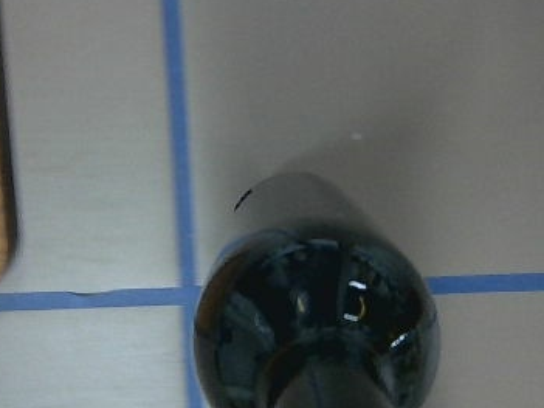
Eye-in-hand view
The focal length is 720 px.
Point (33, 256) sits 15 inches from the camera.
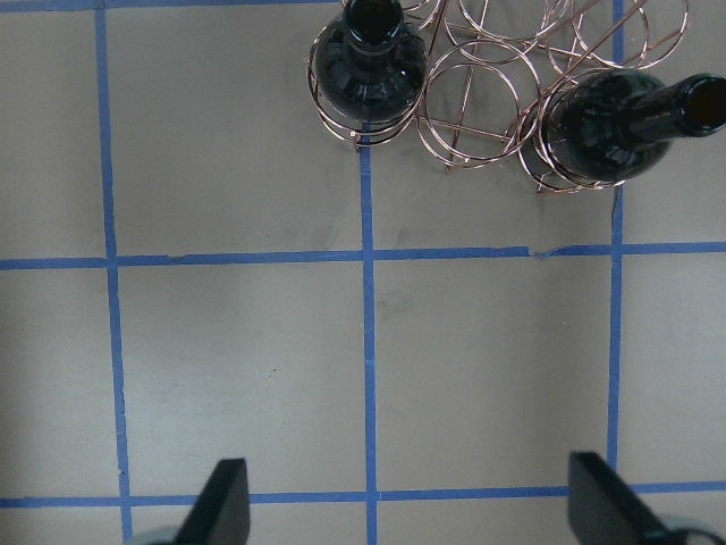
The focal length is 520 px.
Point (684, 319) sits 20 inches from the camera.
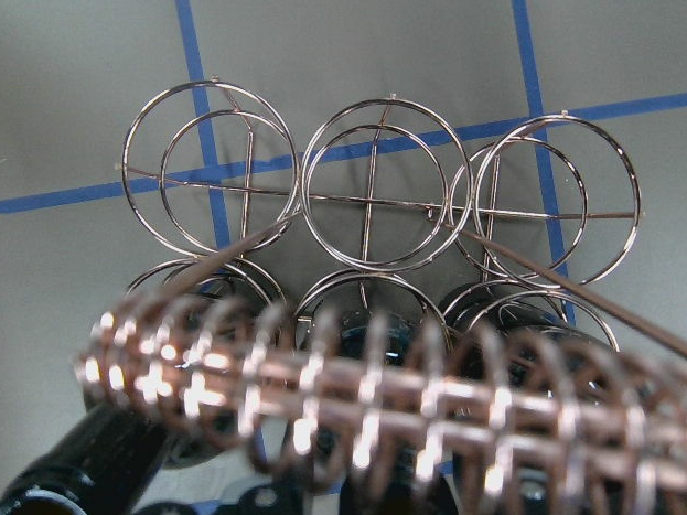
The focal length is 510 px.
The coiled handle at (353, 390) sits 5 inches from the camera.
